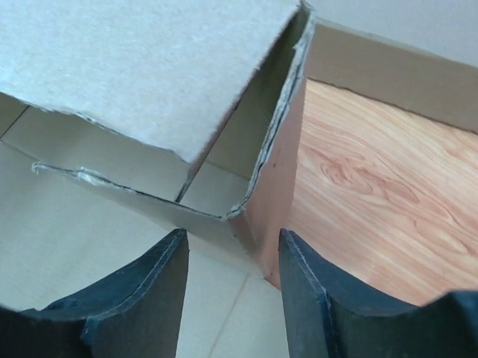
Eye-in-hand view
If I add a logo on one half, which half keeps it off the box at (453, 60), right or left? left
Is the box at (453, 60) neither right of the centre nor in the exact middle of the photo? no
